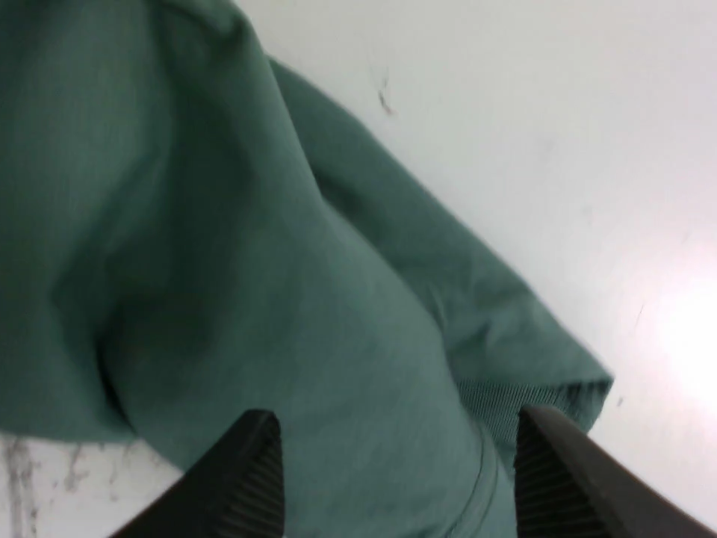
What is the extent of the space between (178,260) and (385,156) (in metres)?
0.074

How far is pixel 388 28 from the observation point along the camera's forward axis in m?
0.225

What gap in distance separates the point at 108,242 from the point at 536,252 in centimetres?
14.1

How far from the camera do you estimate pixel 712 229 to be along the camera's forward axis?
0.241m

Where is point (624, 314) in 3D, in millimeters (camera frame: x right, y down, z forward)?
(96, 17, 241)

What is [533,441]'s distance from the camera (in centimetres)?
10.5

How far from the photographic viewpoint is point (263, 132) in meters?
0.205

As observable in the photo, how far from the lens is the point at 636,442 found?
246 mm

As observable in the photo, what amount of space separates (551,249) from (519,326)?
0.030 m

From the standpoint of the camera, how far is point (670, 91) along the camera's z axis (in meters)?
0.235

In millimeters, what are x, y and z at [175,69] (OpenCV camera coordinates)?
(-56, -61, 211)

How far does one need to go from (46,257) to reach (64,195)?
0.019m

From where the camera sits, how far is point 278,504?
11.1 cm

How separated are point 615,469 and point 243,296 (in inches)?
5.36

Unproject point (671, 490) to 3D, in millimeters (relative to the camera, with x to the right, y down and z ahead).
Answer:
(117, 83, 249)

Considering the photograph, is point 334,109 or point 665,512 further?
point 334,109

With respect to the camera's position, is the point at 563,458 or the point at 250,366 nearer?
the point at 563,458

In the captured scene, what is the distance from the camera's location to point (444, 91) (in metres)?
0.228

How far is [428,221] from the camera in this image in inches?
8.86

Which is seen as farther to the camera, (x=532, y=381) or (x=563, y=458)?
(x=532, y=381)

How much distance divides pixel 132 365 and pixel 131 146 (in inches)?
2.63
